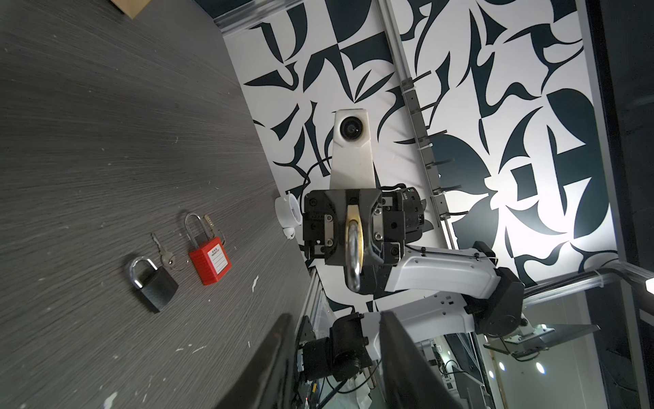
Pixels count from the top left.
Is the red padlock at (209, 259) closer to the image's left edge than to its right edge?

Yes

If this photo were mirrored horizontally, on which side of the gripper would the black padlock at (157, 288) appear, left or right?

Right

